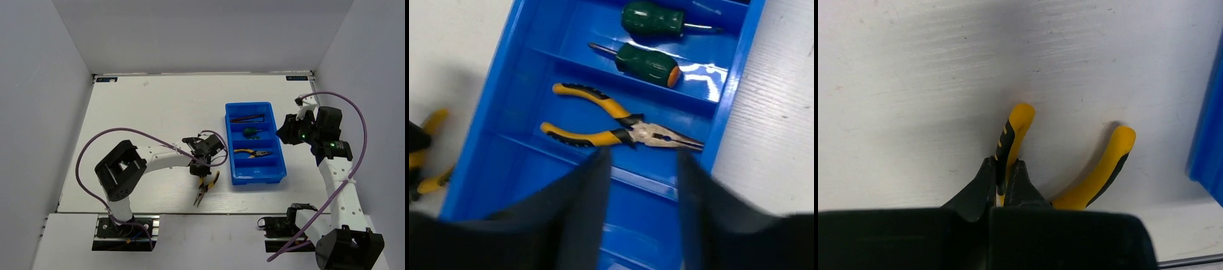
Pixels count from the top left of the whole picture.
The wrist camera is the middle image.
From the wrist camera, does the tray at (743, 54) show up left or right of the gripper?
Right.
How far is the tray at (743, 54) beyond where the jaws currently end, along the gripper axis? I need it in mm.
Approximately 105 millimetres.
